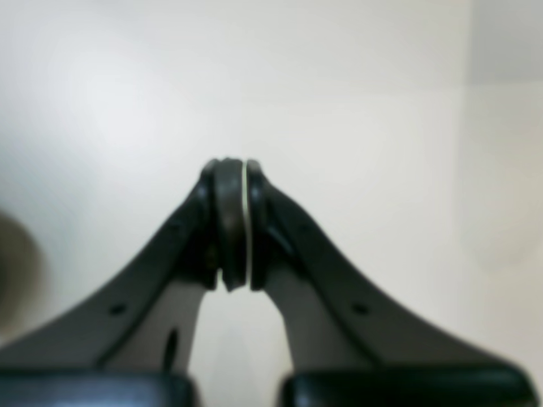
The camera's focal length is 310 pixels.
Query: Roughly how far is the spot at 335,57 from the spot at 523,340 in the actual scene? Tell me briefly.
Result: The straight-line distance between the spot at 335,57 and the spot at 523,340 is 26.2 cm.
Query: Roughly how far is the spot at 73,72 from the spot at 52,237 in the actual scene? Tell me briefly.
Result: The straight-line distance between the spot at 73,72 and the spot at 52,237 is 12.0 cm.
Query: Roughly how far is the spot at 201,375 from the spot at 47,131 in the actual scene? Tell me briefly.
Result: The straight-line distance between the spot at 201,375 and the spot at 47,131 is 19.5 cm.
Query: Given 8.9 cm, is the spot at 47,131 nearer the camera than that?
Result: No.
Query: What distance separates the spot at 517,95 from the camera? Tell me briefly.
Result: From the lens, the spot at 517,95 is about 29.3 cm away.
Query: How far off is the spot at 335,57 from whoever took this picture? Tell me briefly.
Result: In this image, the depth of the spot at 335,57 is roughly 26.1 cm.
